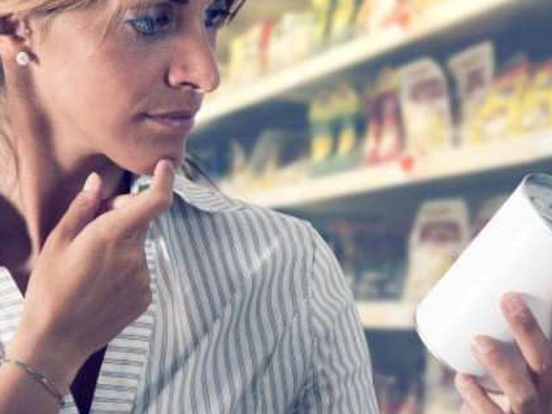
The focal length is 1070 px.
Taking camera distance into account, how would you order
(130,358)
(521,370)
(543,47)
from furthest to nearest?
(543,47) → (130,358) → (521,370)

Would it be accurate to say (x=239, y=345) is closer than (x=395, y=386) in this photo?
Yes

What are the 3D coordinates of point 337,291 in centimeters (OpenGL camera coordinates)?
(6, -9, -117)

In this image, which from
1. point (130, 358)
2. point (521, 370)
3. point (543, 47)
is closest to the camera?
point (521, 370)

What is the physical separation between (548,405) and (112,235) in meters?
0.37

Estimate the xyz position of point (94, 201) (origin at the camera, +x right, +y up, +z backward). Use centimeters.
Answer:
(-16, 0, -92)

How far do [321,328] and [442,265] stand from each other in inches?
56.1

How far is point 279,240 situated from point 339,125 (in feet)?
5.74

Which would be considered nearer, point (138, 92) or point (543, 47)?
point (138, 92)

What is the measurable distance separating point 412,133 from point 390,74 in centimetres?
21

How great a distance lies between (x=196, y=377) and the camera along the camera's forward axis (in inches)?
40.6

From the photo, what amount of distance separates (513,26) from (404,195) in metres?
0.54

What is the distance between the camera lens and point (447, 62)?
2.64 meters

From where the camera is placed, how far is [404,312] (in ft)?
8.01

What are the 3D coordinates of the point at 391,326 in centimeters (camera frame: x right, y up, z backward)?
(26, -28, -256)

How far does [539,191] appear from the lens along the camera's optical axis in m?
0.88

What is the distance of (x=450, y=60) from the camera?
8.48 feet

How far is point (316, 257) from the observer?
1.17 metres

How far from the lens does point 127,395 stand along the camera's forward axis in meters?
0.99

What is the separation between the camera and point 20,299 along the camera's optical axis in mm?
1008

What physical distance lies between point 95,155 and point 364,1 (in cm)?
179

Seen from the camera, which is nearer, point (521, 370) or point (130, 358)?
point (521, 370)

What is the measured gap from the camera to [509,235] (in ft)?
2.80
